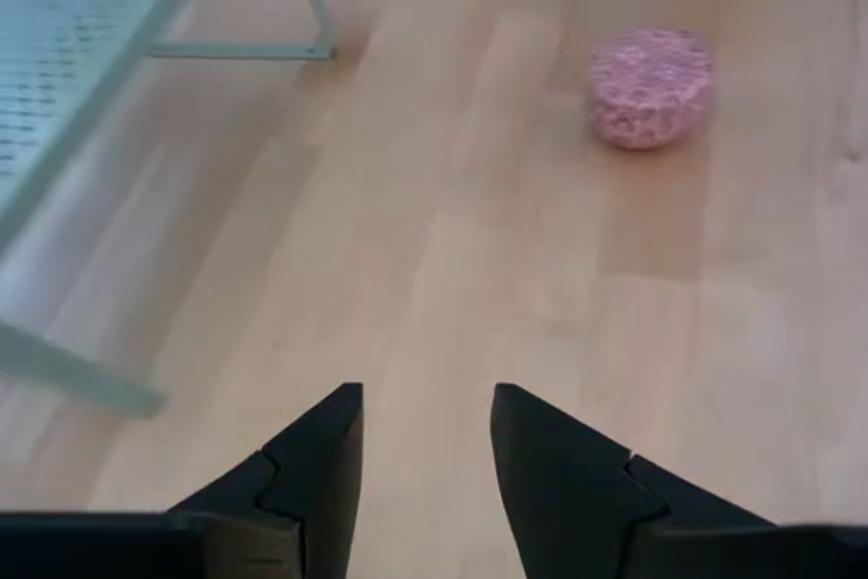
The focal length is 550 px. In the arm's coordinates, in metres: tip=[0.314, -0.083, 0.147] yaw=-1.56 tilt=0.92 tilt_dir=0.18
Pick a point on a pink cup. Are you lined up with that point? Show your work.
Pink cup: pixel (649, 85)
Where the gripper would land, going straight down: (474, 538)
Offset right in the image ≈ 0.113 m
Offset up in the image ≈ 0.211 m
Image right, in the arm's axes = (cos(yaw), sin(yaw)) = (cos(-1.56), sin(-1.56)) = (0.011, -1.000)
Image up, in the arm's axes = (-sin(yaw), cos(yaw)) = (1.000, 0.011)
Move = offset right * image right + offset up * image up = 0.113 * (0.011, -1.000) + 0.211 * (1.000, 0.011) = (0.212, -0.111) m
New position = tip + move = (0.314, -0.083) + (0.212, -0.111) = (0.526, -0.194) m
Distance to move = sqrt(0.212^2 + (-0.111)^2) = 0.239 m
Lined up (within 0.02 m)? 0.239 >= 0.02, so no
